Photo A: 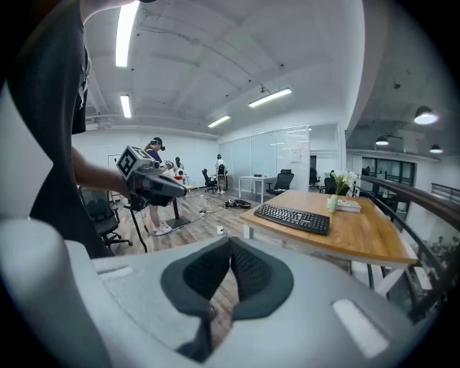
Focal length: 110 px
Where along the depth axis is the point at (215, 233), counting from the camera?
about 1.73 meters
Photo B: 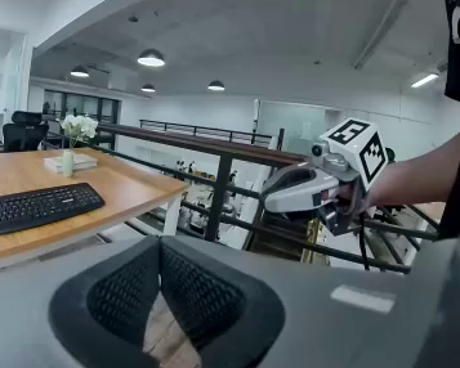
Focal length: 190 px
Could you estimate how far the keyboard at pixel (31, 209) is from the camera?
about 0.38 meters
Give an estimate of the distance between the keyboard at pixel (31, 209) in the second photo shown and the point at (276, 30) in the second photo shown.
about 4.55 meters
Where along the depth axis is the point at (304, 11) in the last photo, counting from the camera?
about 2.60 meters
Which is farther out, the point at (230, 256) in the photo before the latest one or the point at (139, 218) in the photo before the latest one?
the point at (139, 218) in the photo before the latest one
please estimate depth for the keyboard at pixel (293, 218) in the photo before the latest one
about 0.56 meters
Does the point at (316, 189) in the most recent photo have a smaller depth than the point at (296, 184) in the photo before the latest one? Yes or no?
yes
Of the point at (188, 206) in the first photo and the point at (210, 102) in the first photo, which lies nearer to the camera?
the point at (188, 206) in the first photo
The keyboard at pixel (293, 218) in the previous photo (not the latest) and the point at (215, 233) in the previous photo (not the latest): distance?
about 1.47 meters
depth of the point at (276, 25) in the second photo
about 3.12 meters
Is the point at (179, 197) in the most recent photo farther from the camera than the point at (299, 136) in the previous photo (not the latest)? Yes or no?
no
